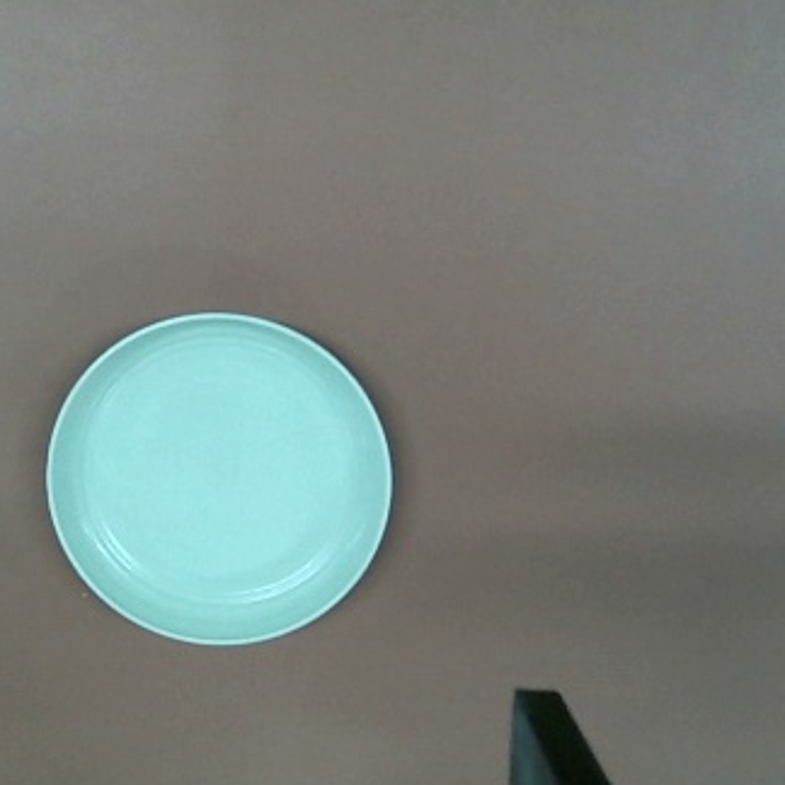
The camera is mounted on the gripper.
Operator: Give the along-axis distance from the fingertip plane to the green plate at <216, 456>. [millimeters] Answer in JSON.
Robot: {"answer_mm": 391}
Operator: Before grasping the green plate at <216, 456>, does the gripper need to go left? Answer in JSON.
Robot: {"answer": true}
